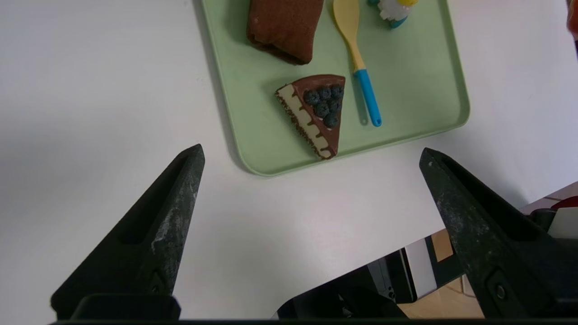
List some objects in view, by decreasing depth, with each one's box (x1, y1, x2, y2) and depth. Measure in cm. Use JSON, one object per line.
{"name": "green tray", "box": [204, 0, 470, 176], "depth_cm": 42.8}
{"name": "blue yellow spoon", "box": [333, 0, 382, 127], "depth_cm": 37.7}
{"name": "cake slice", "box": [275, 74, 345, 159], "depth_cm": 30.2}
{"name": "brown folded cloth", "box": [247, 0, 323, 65], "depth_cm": 29.6}

